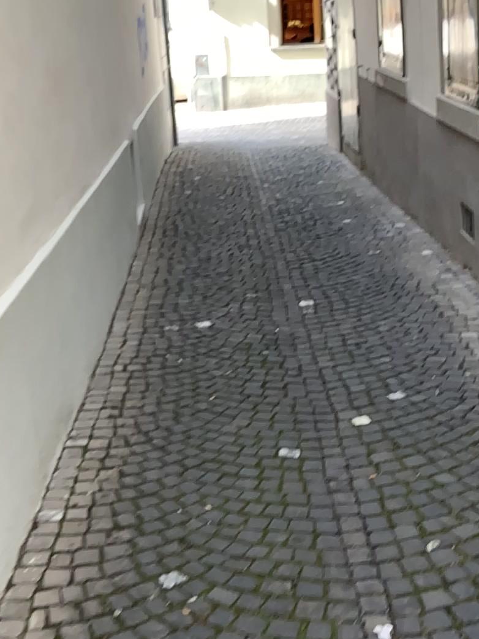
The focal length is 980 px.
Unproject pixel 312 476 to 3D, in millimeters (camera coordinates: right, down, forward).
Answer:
(255, 540, 3409)

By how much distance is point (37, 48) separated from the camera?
370 centimetres

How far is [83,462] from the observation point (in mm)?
3544

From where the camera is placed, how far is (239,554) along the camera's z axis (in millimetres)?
2939

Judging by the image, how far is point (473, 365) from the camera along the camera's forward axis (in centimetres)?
432

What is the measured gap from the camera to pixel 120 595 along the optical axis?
2.74m

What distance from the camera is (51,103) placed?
12.8ft

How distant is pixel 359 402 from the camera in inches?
158

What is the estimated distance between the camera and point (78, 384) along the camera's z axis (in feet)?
13.6

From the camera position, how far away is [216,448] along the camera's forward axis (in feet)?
12.0

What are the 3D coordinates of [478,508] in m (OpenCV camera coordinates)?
(0.75, 0.59, 3.08)
